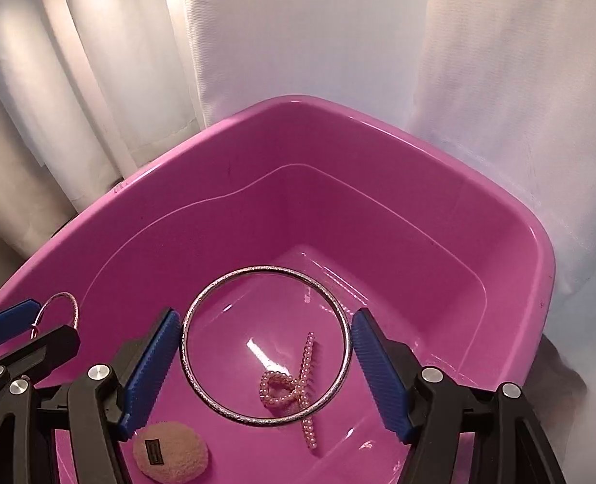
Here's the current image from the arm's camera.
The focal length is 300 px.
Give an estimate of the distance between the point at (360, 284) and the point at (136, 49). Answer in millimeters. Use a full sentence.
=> The vector from the point at (360, 284) to the point at (136, 49) has a length of 429 millimetres.
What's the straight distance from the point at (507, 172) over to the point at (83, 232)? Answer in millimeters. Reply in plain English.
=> Straight-line distance, the point at (507, 172) to the point at (83, 232): 284 millimetres.
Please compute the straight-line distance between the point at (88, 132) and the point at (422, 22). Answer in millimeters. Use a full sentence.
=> From the point at (88, 132) to the point at (422, 22) it is 454 millimetres.
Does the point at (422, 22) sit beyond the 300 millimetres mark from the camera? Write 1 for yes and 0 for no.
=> 0
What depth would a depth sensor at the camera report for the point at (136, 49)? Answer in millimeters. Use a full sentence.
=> Looking through the camera, the point at (136, 49) is about 305 millimetres away.
